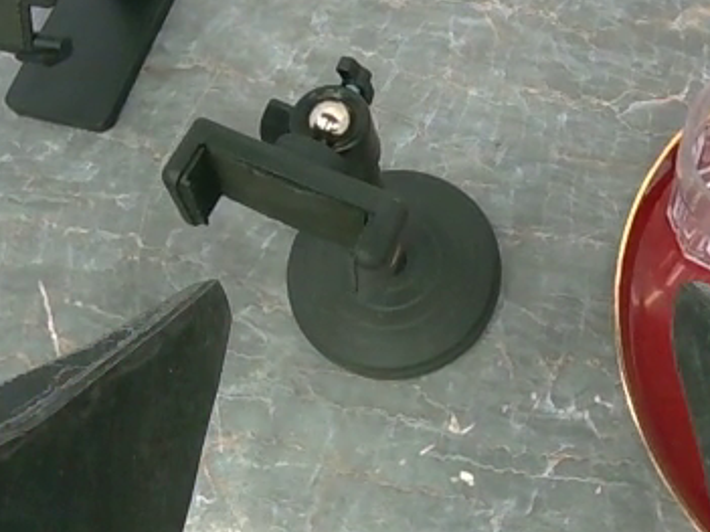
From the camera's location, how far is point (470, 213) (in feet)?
1.367

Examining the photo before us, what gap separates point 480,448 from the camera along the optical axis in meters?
0.390

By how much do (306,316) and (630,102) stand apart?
8.54 inches

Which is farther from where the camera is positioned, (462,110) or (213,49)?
(213,49)

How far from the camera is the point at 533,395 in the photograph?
393mm

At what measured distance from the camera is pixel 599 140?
0.428 metres

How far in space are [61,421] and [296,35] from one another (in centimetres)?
42.1

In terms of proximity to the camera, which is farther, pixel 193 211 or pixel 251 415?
pixel 251 415

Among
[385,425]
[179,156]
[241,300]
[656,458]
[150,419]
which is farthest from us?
[241,300]

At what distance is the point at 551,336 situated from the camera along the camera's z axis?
1.312 feet

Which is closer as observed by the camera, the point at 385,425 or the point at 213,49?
the point at 385,425

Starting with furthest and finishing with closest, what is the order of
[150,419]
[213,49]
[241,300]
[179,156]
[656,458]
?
1. [213,49]
2. [241,300]
3. [656,458]
4. [179,156]
5. [150,419]

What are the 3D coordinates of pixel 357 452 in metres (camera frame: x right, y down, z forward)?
(0.002, 0.091, 0.401)

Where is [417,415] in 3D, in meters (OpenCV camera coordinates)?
(0.032, 0.074, 0.401)

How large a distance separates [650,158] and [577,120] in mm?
47

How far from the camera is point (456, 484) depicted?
387 millimetres

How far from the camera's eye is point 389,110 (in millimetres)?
457

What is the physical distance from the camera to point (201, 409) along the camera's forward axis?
0.143 m

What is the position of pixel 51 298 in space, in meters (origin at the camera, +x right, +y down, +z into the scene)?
(-0.163, 0.016, 0.457)

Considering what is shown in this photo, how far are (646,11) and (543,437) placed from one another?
0.849ft

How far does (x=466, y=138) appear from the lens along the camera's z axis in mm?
443

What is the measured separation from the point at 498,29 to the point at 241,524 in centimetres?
30.7

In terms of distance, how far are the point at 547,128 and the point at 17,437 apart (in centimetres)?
38.9
